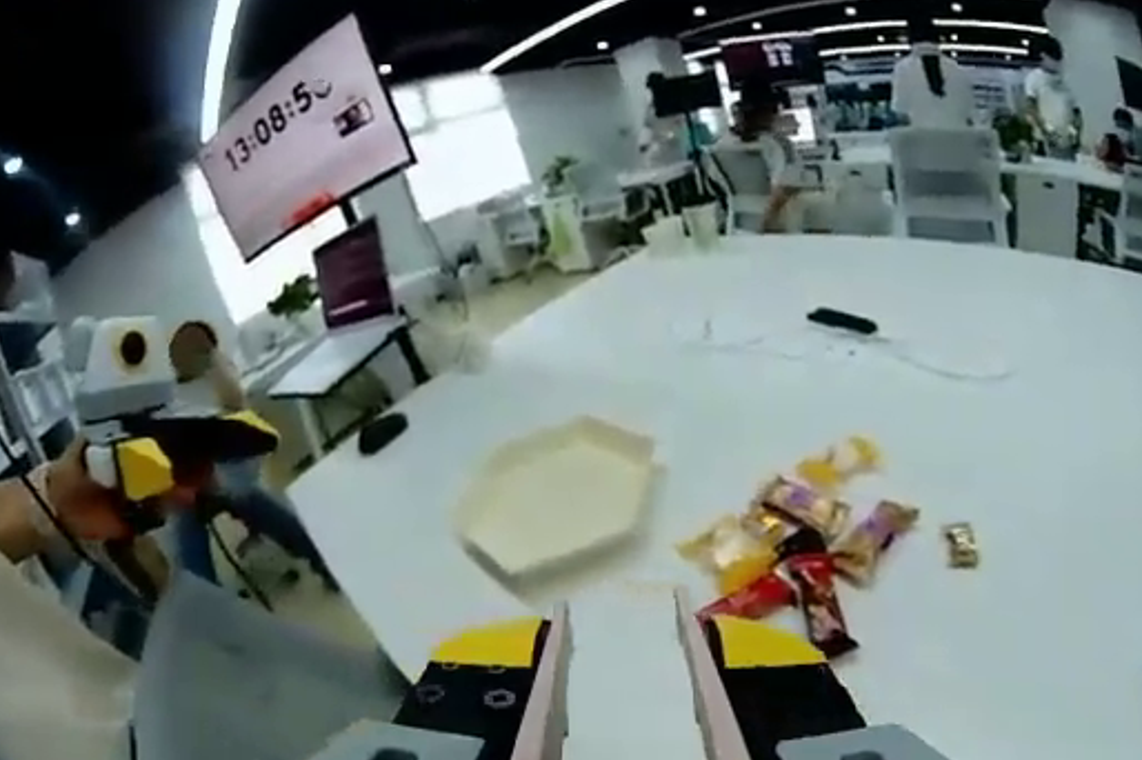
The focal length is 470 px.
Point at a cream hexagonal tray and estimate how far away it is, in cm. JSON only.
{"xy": [556, 496], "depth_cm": 48.3}
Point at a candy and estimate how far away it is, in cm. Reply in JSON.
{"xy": [867, 541], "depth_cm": 31.6}
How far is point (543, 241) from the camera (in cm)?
438.6
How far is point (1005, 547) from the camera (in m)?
0.28
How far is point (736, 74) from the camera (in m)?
2.29
